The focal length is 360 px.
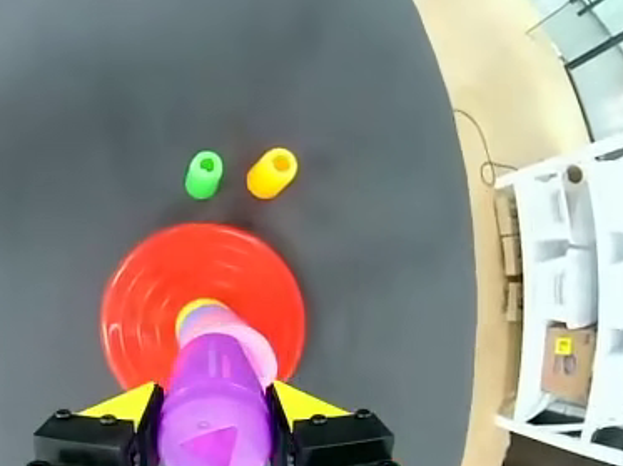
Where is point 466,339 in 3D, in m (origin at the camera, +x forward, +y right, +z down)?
(0.383, 0.193, 0.121)

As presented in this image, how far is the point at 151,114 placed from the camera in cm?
29.1

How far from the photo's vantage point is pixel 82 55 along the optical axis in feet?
0.897

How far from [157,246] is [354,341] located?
202 mm

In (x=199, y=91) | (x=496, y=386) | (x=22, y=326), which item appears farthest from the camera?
(x=496, y=386)

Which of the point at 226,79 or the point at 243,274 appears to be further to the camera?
the point at 226,79

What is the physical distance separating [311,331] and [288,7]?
14.49 inches

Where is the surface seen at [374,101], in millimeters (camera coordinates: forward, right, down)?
(382, 78, -150)

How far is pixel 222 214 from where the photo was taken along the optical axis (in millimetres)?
302

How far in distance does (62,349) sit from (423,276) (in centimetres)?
36.1

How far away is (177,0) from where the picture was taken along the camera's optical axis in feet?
1.051

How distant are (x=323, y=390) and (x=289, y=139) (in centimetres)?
24.1

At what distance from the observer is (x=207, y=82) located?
316mm

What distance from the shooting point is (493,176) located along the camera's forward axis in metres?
1.533

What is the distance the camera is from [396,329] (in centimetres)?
34.8

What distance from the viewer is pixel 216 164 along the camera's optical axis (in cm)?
25.5
